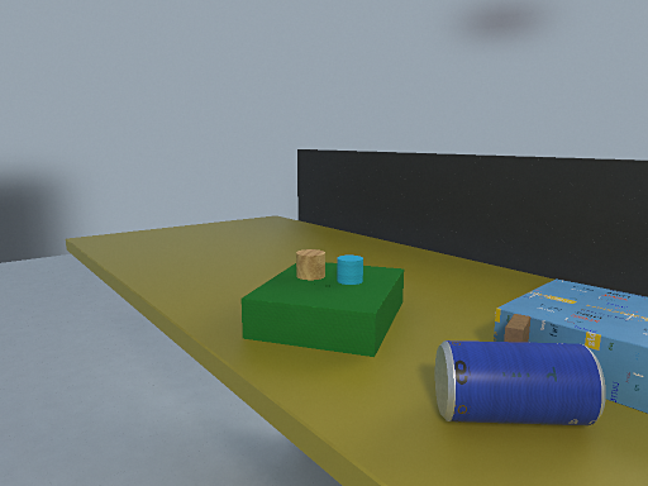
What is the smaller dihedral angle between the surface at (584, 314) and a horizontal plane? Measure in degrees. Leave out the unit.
0
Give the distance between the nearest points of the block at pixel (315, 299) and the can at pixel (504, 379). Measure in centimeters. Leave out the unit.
9.5
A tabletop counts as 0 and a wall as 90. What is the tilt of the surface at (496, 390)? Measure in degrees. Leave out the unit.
75
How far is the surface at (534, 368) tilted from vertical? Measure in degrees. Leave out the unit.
46
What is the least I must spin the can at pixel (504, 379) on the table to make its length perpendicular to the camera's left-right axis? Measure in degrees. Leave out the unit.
87
